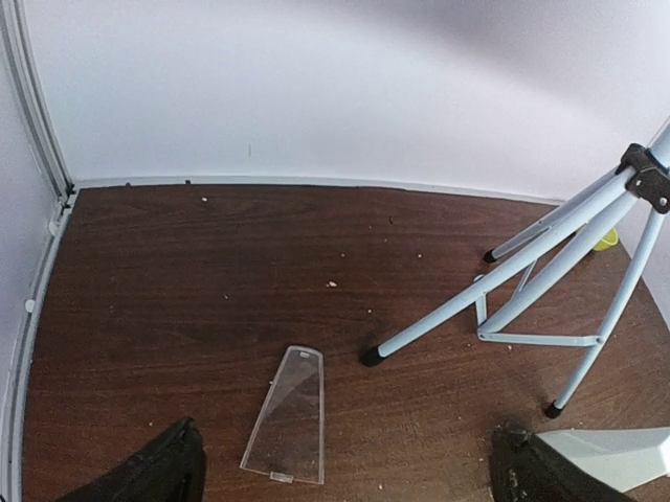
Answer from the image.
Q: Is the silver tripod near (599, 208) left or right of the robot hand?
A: The silver tripod lies to the gripper's right.
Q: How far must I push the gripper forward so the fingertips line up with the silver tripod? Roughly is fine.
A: Along the gripper's pointing direction, the silver tripod lies ahead of the fingertips by 15 centimetres.
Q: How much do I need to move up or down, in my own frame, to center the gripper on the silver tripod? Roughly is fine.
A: The up/down offset of the silver tripod from the tool axis, in the end effector's frame, is 4 centimetres up.
